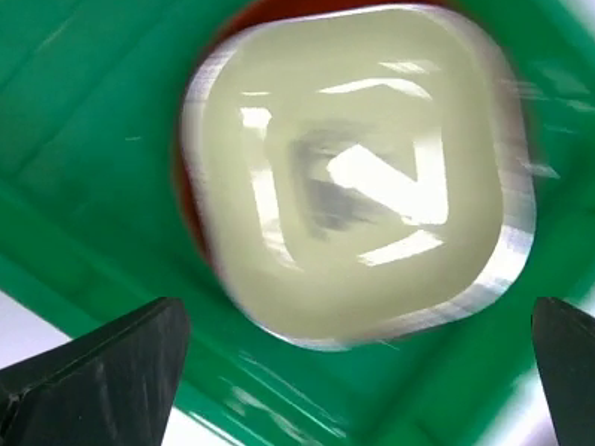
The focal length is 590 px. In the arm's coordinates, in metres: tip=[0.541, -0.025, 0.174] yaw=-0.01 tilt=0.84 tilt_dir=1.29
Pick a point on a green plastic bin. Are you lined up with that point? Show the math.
Green plastic bin: at (63, 2)
Where the gripper would land if it went straight down: (292, 258)
Offset right in the image ≈ -0.097 m
Offset up in the image ≈ 0.117 m
Image right, in the arm's axes = (cos(yaw), sin(yaw)) = (cos(-0.01), sin(-0.01)) = (1.000, -0.010)
Image up, in the arm's axes = (-sin(yaw), cos(yaw)) = (0.010, 1.000)
Move = offset right * image right + offset up * image up = -0.097 * (1.000, -0.010) + 0.117 * (0.010, 1.000) = (-0.096, 0.118) m
Target = tip + move = (0.541, -0.025) + (-0.096, 0.118) = (0.445, 0.093) m
Distance to move = sqrt((-0.096)^2 + 0.118^2) = 0.152 m
Lined up (within 0.02 m)? 0.152 >= 0.02, so no
